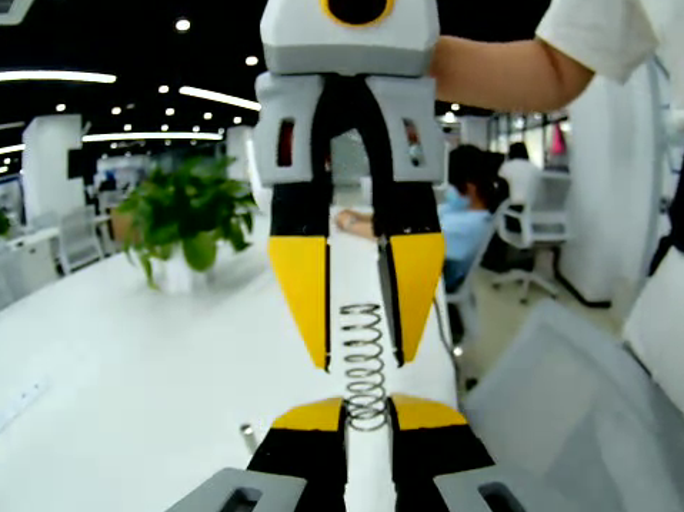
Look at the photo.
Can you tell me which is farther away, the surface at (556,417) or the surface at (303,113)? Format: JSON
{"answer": "surface at (556,417)"}
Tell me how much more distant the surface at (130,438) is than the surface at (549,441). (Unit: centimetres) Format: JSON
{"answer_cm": 6.5}
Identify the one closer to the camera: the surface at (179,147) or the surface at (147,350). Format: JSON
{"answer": "surface at (147,350)"}
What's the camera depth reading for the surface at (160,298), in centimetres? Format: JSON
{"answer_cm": 59.8}
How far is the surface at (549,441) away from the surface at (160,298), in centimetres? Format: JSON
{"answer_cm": 72.4}
